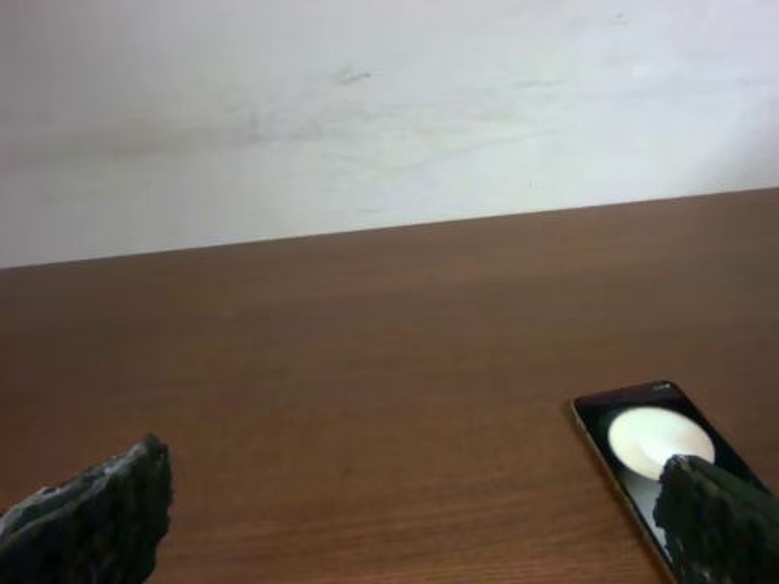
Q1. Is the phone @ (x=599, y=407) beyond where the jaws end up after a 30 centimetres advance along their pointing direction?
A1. nope

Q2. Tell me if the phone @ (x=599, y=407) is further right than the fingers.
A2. yep

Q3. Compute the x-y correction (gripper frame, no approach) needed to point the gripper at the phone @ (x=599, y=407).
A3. right: 11.1 centimetres / down: 14.2 centimetres

